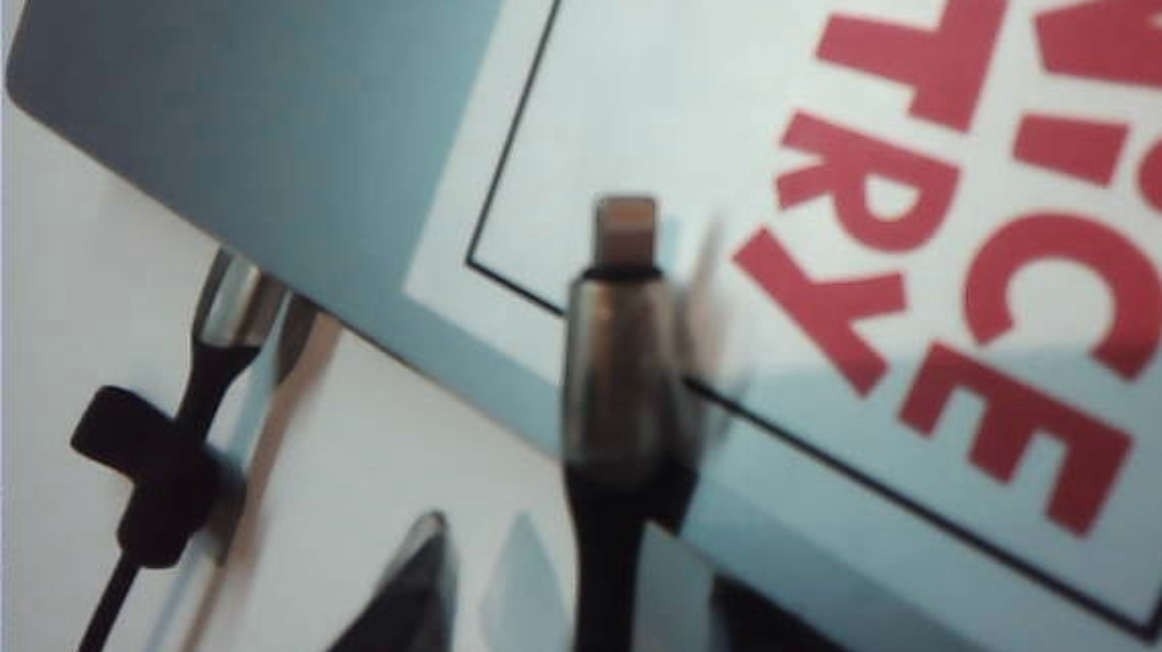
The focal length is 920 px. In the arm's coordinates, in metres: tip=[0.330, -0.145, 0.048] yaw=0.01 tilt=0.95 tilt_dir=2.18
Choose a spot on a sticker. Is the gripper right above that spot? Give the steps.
Sticker: pixel (979, 88)
Where the gripper would land: (675, 546)
Error right in the picture ~ 0.043 m
Error up in the picture ~ 0.044 m
Picture right, in the arm's axes = (cos(yaw), sin(yaw)) = (cos(0.01), sin(0.01)) = (1.000, 0.010)
Picture up, in the arm's axes = (-sin(yaw), cos(yaw)) = (-0.010, 1.000)
Move = error right * picture right + error up * picture up = 0.043 * (1.000, 0.010) + 0.044 * (-0.010, 1.000) = (0.043, 0.044) m
Goal = tip + move = (0.330, -0.145) + (0.043, 0.044) = (0.373, -0.101) m
Distance to move = sqrt(0.043**2 + 0.044**2) = 0.062 m
Lined up (within 0.02 m)? 0.062 >= 0.02, so no
